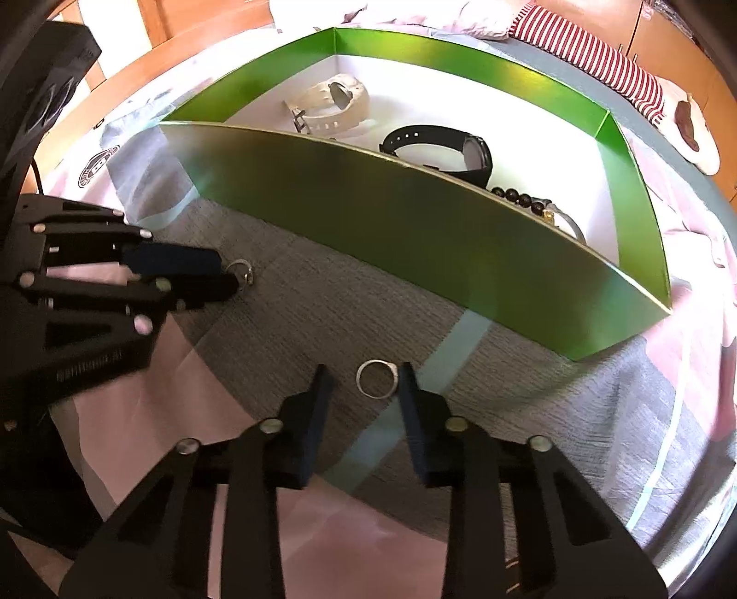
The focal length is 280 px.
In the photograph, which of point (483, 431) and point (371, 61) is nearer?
point (483, 431)

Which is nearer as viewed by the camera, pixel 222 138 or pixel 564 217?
pixel 222 138

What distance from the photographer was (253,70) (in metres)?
0.15

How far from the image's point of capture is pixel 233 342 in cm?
13.2

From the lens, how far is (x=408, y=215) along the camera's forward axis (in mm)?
99

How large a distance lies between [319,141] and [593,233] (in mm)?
185

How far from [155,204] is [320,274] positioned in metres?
0.16

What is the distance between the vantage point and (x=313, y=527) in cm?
9.5

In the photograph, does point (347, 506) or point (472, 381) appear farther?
point (472, 381)

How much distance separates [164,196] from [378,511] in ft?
0.83

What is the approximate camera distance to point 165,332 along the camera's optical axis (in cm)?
13.4

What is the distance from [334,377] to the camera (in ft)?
0.41

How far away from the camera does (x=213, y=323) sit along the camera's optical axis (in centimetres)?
13.6

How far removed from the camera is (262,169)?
0.11m

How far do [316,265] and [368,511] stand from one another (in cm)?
12.4

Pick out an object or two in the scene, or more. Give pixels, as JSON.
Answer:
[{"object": "plain silver band", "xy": [375, 377]}]

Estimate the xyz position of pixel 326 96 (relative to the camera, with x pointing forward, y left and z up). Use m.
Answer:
(0.202, 0.032, 0.179)

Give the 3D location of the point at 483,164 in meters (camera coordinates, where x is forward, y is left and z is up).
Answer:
(0.150, -0.075, 0.085)
